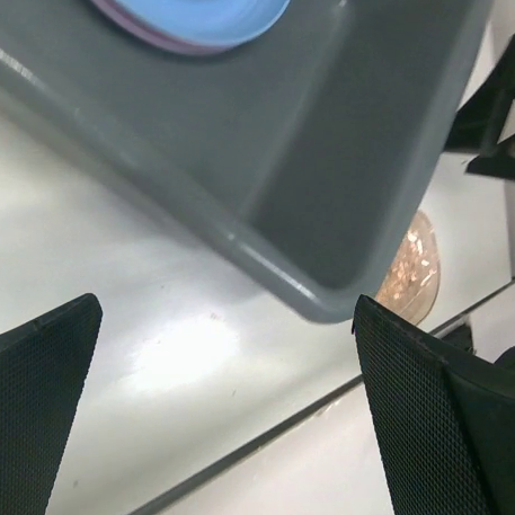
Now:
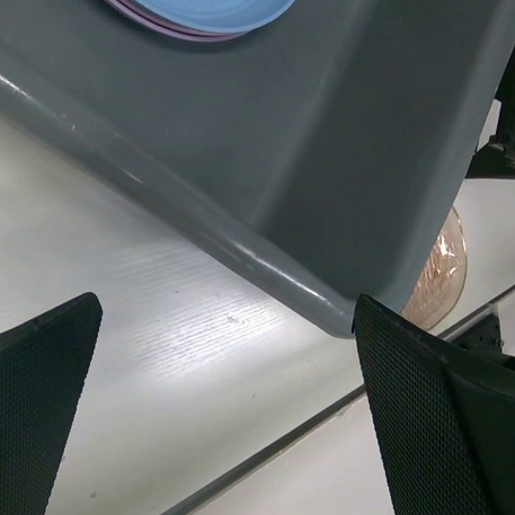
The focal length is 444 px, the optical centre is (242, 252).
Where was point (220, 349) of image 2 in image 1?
[203, 345]
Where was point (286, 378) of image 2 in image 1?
[266, 376]
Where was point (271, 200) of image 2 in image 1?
[253, 203]
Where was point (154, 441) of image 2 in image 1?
[137, 432]
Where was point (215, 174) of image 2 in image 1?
[202, 176]
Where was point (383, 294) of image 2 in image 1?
[356, 285]
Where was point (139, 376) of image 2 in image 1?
[124, 368]
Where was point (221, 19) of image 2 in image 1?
[210, 33]
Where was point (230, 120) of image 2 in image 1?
[216, 126]
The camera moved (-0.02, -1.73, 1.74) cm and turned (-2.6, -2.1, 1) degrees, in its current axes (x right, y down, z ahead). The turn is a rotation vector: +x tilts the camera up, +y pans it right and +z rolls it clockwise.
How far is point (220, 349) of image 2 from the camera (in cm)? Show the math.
In image 1: (203, 345)
Lens distortion: small
With the camera's turn undone = (203, 345) rotated by (2.6, 2.1, -1) degrees = (221, 324)
Disparity in y = 324 - 349 = -25 px
Pixels from centre = 324 - 252 = 72 px
Depth = (focal length * move down - pixels from centre * move ahead) / disparity = (444 * (-1.73) - 72 * 1.74) / (-25) = (-768.12 - 125.28) / (-25) = -893.4 / (-25) = 35.7 cm
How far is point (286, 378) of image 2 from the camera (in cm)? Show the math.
In image 1: (266, 376)
Lens distortion: small
With the camera's turn undone = (266, 376) rotated by (2.6, 2.1, -1) degrees = (284, 354)
Disparity in y = 354 - 378 = -24 px
Pixels from centre = 354 - 252 = 102 px
Depth = (focal length * move down - pixels from centre * move ahead) / disparity = (444 * (-1.73) - 102 * 1.74) / (-24) = (-768.12 - 177.48) / (-24) = -945.6 / (-24) = 39.4 cm
